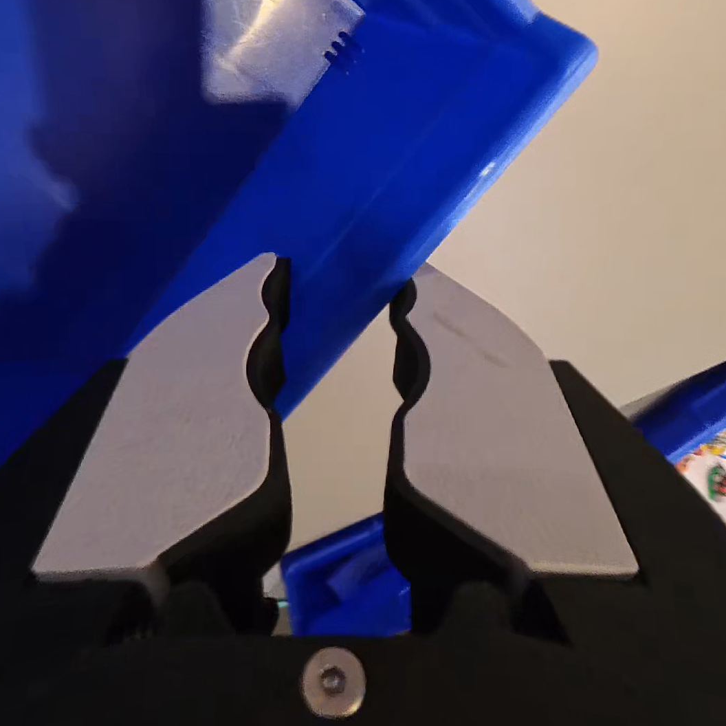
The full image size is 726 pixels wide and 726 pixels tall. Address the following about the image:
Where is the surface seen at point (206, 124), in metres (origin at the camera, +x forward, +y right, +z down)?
(0.172, -0.051, -0.079)

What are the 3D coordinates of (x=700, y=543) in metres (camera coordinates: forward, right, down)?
(0.070, 0.040, 0.021)

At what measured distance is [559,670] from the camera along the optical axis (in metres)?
0.06

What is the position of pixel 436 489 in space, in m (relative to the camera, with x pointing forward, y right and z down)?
(0.075, 0.009, 0.016)

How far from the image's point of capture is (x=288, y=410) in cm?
13.5

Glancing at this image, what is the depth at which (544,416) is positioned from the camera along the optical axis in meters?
0.09

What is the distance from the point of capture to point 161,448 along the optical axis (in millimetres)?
79

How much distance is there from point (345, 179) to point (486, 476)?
0.298 ft

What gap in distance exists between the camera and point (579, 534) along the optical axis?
0.231ft

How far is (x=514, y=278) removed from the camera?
252 millimetres

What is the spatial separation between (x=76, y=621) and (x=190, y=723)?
0.74 inches

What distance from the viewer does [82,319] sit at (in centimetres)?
20.4

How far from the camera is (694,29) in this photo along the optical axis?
0.20 m

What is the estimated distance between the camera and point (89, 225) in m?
0.18
